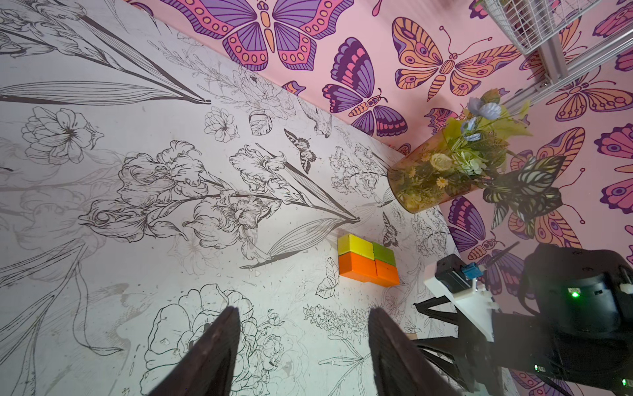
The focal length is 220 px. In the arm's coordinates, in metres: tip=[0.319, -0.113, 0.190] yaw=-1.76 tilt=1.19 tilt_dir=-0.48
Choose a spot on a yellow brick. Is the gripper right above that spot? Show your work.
Yellow brick: pixel (354, 244)
Going straight down, the gripper lands at: (196, 346)
Offset right in the picture ≈ 0.206 m
Offset up in the picture ≈ 0.140 m
Picture right, in the arm's axes = (cos(yaw), sin(yaw)) = (cos(-1.76), sin(-1.76)) = (-0.188, -0.982)
Picture up, in the arm's axes = (-sin(yaw), cos(yaw)) = (0.982, -0.188)
Move = offset right × picture right + offset up × picture up = 0.206 × (-0.188, -0.982) + 0.140 × (0.982, -0.188) = (0.099, -0.229) m
New position = tip + move = (0.319, -0.113) + (0.099, -0.229) = (0.418, -0.342) m
Length of the move = √(0.099² + (-0.229)²) = 0.249 m
Lined up (within 0.02 m)? 0.249 ≥ 0.02, so no
